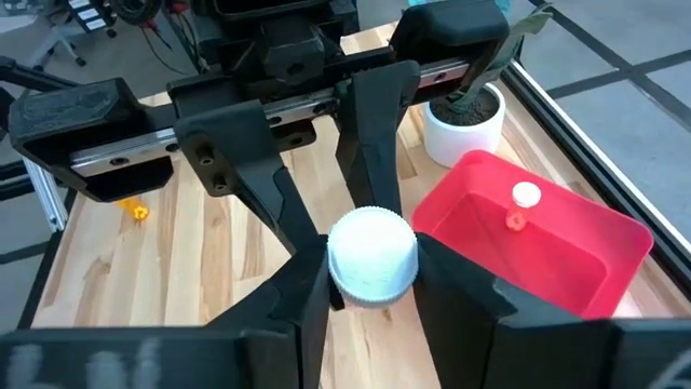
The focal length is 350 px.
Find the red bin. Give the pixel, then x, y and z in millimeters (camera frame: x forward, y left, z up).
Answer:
(540,254), at (380, -213, -66)

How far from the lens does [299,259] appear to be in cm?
8.7

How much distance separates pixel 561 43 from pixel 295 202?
219.7 cm

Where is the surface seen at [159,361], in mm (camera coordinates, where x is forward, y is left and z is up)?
(35, 18, -17)

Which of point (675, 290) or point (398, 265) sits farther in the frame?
point (675, 290)

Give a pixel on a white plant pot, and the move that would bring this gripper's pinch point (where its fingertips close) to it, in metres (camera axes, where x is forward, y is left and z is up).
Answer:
(464, 123), offset (0.324, -0.138, 0.104)

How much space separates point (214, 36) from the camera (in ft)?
0.409

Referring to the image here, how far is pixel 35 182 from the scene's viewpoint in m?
0.542

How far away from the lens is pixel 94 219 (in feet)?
1.792

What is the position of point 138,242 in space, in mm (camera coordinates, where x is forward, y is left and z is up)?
(501, 293, -70)

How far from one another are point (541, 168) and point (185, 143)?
447mm

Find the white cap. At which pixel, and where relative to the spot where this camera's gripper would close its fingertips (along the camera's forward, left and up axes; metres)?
(371, 254), offset (-0.011, 0.003, 0.002)

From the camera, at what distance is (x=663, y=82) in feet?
5.033

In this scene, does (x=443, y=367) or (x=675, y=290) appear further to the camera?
(x=675, y=290)

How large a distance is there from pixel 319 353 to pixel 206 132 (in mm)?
76

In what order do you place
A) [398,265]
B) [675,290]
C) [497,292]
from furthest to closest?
[675,290] → [398,265] → [497,292]

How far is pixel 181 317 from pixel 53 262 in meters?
0.254

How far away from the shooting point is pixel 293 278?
7.6cm

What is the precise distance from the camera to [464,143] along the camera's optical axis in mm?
435

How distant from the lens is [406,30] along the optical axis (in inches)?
6.01
